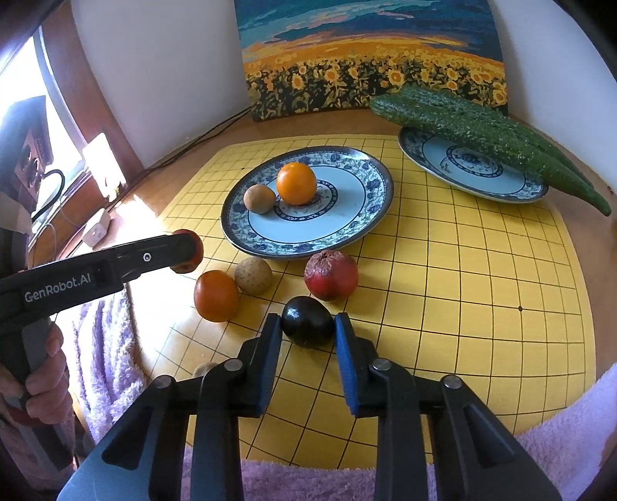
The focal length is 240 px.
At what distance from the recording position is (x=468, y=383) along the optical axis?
9.2 centimetres

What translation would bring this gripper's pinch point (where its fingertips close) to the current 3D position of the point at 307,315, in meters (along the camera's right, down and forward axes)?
(-0.002, -0.008, -0.015)

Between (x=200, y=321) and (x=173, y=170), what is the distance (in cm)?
34.4

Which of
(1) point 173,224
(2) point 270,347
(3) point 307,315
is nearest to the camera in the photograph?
(2) point 270,347

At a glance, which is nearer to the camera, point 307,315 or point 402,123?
point 307,315

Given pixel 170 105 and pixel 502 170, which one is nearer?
pixel 502 170

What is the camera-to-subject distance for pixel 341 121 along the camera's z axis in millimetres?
319

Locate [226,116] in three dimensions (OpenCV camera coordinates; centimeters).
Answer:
(-18.9, -32.2, 44.8)

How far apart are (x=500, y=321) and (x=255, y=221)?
0.198 m

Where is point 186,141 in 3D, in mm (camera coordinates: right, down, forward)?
(-289, -275, 453)

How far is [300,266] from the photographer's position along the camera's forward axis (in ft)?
0.535

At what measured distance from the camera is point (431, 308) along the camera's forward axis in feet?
0.407

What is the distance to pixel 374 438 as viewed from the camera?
0.089m

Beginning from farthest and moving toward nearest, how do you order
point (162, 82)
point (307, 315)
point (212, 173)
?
point (162, 82), point (212, 173), point (307, 315)

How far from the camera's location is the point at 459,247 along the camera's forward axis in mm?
143

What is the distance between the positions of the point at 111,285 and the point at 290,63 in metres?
0.439

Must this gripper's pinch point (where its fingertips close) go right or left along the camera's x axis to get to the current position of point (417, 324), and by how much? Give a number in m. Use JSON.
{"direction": "right", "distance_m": 0.060}

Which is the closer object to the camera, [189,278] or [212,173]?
[189,278]

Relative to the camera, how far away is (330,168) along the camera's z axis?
0.222 metres

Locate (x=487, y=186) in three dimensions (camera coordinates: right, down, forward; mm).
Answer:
(162, -66, 164)

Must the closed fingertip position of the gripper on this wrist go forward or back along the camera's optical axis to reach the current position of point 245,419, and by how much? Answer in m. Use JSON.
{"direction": "back", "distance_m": 0.022}

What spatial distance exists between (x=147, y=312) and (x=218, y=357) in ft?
0.298

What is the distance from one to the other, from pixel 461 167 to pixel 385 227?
0.382 feet

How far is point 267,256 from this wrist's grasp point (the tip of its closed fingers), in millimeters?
54

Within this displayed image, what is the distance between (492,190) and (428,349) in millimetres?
157

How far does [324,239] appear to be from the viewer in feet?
0.544

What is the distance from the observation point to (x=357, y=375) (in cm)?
7.3
